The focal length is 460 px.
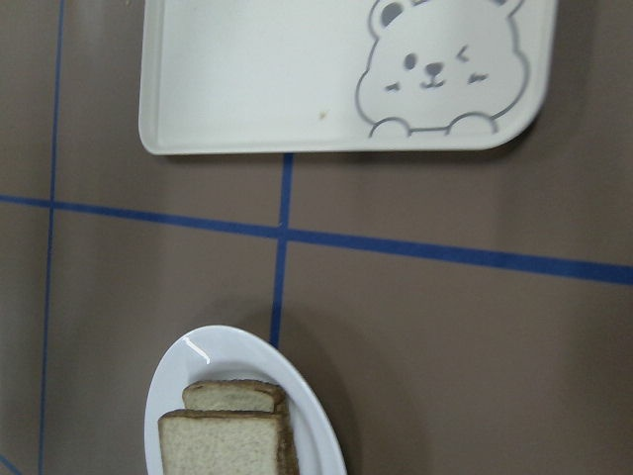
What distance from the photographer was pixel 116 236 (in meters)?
0.52

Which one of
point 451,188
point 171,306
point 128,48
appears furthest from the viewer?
point 128,48

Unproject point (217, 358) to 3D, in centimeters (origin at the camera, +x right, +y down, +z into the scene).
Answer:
(-8.6, 10.5, 39.0)

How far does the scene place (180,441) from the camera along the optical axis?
0.36m

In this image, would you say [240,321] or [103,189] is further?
[103,189]

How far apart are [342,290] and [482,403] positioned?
121mm

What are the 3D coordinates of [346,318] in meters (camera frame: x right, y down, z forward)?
(0.022, 0.061, 0.342)

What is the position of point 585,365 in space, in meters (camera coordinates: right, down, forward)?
(0.148, 0.072, 0.253)

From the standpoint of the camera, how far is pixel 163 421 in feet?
1.20

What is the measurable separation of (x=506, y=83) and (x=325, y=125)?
5.15 inches

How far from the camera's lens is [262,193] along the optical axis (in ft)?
1.28

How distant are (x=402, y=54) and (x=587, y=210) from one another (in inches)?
6.13

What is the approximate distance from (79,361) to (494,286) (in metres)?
0.51

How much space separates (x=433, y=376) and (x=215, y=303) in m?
0.21

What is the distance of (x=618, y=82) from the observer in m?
0.24

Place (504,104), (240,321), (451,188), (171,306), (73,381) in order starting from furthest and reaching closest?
(73,381), (171,306), (240,321), (451,188), (504,104)

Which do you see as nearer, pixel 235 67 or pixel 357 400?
pixel 357 400

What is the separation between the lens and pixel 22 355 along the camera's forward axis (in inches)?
25.91

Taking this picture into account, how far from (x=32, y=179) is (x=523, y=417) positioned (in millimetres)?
668

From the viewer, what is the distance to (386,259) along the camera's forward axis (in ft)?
1.06

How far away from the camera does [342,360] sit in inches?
13.55

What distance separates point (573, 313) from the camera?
0.26 m

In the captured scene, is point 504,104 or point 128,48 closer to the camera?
point 504,104
